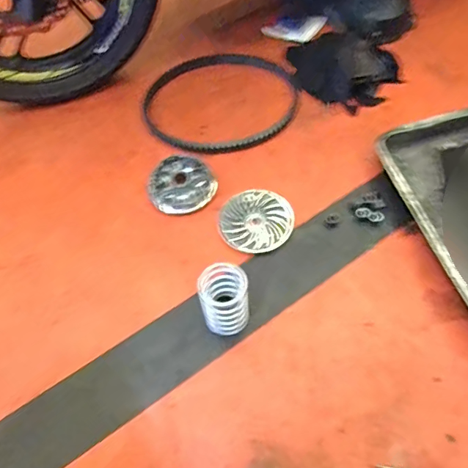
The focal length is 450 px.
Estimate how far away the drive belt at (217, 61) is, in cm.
85.1
